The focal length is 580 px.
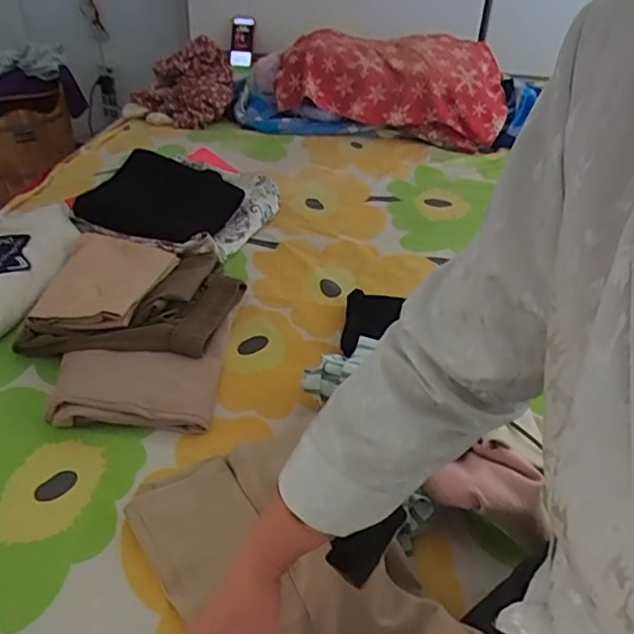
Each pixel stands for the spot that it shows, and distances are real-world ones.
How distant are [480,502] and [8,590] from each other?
46.1 centimetres

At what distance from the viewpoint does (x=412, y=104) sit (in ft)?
4.70

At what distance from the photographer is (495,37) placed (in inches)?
72.42

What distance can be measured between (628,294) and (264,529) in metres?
0.30

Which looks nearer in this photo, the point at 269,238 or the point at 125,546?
the point at 125,546

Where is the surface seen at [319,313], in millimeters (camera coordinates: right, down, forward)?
(4, -6, 919)

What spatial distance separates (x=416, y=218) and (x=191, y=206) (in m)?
0.45

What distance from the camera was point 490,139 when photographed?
1.49m

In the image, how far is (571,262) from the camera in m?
0.26

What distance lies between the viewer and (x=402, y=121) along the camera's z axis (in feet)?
4.84

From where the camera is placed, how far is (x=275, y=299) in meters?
0.95

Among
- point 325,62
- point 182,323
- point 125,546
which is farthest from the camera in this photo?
point 325,62

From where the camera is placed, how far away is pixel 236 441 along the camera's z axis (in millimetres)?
700

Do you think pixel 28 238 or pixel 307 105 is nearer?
pixel 28 238

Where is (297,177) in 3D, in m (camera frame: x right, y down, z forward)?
(-0.045, -0.317, 1.312)

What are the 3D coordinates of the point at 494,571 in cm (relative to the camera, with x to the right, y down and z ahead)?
(18.0, 25.8, 58.5)

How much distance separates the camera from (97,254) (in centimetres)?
90.9

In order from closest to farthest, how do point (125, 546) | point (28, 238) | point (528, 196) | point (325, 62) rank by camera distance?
point (528, 196)
point (125, 546)
point (28, 238)
point (325, 62)

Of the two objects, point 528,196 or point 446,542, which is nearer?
point 528,196

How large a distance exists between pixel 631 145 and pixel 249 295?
29.01 inches

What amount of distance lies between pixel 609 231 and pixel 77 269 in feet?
2.61

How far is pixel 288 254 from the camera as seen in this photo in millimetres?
1052

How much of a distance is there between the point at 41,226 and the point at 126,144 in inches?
23.68
